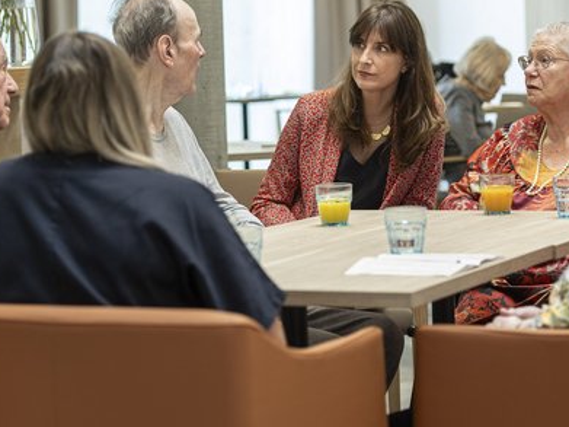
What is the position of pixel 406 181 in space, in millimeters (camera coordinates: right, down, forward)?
(339, -89, 4708)

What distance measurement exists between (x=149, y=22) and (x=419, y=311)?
1178 mm

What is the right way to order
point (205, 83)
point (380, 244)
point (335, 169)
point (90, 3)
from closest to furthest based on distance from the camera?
1. point (380, 244)
2. point (335, 169)
3. point (205, 83)
4. point (90, 3)

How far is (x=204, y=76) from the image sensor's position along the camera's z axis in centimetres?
654

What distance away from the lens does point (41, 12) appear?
35.7ft

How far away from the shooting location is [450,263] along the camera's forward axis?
3.22 meters

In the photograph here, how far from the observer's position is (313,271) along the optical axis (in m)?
3.24

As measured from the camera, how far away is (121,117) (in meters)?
2.67

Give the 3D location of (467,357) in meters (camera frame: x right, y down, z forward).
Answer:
(0.31, 0.25, 2.89)

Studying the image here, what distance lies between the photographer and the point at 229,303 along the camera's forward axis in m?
2.63

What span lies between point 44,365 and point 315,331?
1368mm

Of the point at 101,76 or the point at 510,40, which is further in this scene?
the point at 510,40

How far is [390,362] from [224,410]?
4.67 feet

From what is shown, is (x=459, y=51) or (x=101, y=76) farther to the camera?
(x=459, y=51)

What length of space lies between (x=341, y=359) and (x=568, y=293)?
1.46 feet

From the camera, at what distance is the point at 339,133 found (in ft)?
15.6

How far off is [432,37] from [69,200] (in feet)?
34.0

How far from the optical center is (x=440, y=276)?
308 centimetres

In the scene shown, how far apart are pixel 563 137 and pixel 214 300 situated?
2125mm

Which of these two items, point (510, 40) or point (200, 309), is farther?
point (510, 40)

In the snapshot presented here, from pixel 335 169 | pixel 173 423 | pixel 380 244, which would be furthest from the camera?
pixel 335 169

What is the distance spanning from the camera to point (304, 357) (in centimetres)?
263

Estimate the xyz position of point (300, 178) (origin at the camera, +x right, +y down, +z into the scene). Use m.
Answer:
(0.05, -0.10, 4.84)
